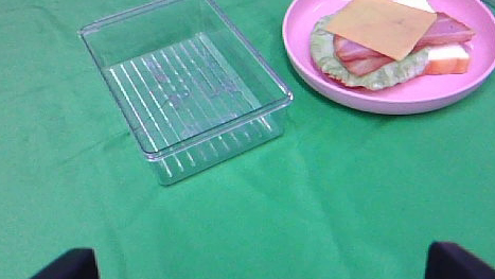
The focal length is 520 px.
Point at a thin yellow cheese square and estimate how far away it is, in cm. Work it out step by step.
Location: (373, 21)
Edge pixels: (344, 7), (419, 38)
Apparent size = √((419 − 344)² + (38 − 7)²) = 81 px
Real size ≈ 7.9 cm
Depth = focal length × real size ÷ apparent size = 520 × 7.9 ÷ 81 = 50.7 cm
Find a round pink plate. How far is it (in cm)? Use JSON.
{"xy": [423, 93], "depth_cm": 49.1}
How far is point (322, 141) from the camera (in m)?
0.464
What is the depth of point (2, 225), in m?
0.420
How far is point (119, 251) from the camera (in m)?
0.400
